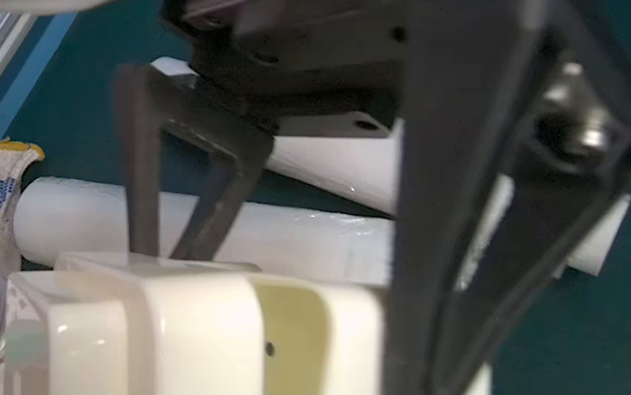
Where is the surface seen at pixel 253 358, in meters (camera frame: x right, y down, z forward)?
(-0.011, 0.024, 0.088)

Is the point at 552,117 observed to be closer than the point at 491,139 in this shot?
No

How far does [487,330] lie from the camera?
124 millimetres

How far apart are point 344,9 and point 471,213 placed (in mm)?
45

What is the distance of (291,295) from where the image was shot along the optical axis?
0.11 meters

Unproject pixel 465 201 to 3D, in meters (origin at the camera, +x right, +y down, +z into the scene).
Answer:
(0.023, 0.000, 0.102)

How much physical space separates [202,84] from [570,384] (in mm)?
237

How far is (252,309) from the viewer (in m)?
0.09

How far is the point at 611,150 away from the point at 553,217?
0.62 inches

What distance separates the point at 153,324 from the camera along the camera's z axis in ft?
0.26

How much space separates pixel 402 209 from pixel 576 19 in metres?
0.04

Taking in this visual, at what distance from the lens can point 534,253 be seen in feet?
0.42

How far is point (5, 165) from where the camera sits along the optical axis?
0.43 metres

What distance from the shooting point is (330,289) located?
0.351 ft

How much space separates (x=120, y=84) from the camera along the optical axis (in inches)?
6.16

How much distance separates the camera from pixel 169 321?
0.08 m

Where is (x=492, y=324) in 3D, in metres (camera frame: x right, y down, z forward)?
(0.033, 0.024, 0.125)

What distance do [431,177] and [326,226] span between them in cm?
20.1
